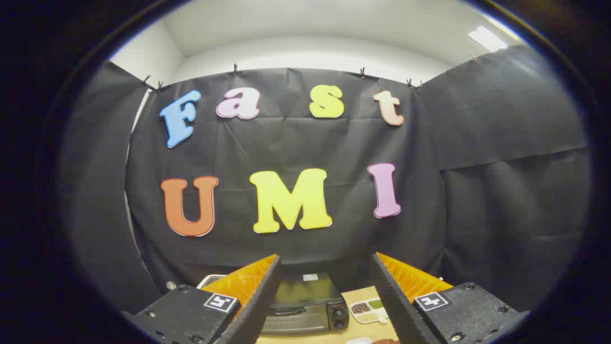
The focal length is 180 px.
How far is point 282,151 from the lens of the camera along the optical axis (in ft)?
2.574

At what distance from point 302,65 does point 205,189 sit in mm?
937

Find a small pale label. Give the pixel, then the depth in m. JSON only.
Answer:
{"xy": [309, 277], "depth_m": 0.494}

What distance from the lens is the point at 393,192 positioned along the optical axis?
2.602 ft

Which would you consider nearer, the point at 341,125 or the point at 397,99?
the point at 341,125

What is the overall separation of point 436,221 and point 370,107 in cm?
84.5

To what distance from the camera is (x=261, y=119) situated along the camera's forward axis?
0.798m

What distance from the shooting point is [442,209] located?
79.7cm

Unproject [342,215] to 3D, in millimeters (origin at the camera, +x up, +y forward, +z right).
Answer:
(-216, 743, 159)

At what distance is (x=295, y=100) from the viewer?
846mm

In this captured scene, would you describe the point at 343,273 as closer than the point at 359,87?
Yes

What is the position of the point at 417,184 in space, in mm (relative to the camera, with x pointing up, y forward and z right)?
(-67, 822, 589)

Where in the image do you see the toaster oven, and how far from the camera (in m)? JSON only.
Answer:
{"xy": [300, 310], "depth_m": 0.301}

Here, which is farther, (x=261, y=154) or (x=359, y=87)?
(x=359, y=87)

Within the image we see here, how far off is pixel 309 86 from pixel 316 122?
0.267 m

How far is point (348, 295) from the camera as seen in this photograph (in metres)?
0.563

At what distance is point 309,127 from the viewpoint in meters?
0.828

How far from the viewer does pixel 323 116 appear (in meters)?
0.849

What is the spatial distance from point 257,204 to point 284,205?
115 millimetres
